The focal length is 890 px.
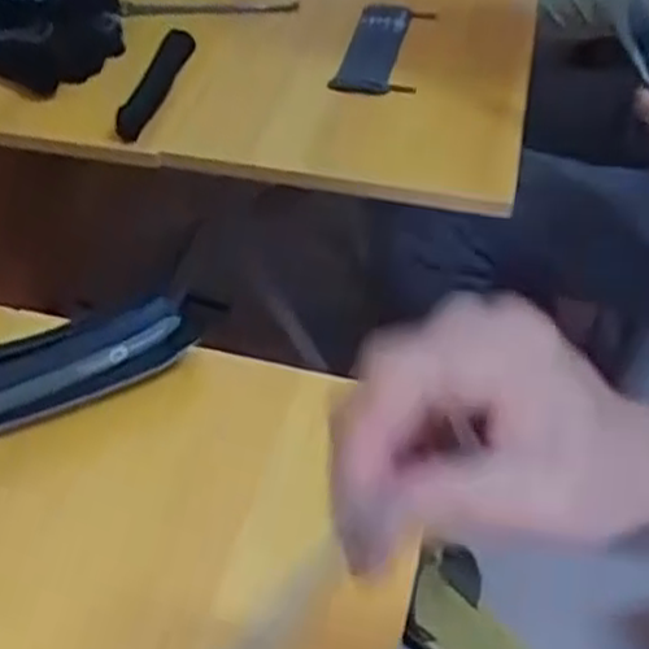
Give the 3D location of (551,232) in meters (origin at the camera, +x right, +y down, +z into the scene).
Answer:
(0.211, -0.085, 0.857)

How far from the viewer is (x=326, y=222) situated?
0.89m

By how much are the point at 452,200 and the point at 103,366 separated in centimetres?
32.7

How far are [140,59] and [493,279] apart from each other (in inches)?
16.21

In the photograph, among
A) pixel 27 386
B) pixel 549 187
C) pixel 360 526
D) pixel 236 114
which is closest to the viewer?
pixel 360 526

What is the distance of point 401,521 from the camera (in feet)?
0.75

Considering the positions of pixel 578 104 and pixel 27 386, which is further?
pixel 578 104

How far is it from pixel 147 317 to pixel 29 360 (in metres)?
0.07

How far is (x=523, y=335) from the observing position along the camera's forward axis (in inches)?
9.85

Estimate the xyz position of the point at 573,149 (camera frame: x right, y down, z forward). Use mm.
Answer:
(244, -172, 909)

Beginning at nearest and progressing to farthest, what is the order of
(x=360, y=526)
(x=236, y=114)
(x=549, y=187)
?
(x=360, y=526)
(x=549, y=187)
(x=236, y=114)

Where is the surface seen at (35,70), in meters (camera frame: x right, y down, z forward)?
(-0.279, -0.245, 0.853)

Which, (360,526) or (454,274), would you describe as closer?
(360,526)

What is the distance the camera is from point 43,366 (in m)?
0.51

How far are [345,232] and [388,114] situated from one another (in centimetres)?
12.2

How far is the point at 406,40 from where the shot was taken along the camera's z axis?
0.98 meters

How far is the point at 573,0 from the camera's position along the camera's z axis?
1291mm

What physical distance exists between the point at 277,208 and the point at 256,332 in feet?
1.73

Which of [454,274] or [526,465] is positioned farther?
[454,274]

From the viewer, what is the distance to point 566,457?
0.798ft

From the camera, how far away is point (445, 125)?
881 millimetres

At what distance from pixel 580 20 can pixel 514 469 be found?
48.87 inches

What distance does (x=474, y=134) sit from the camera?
2.887 ft
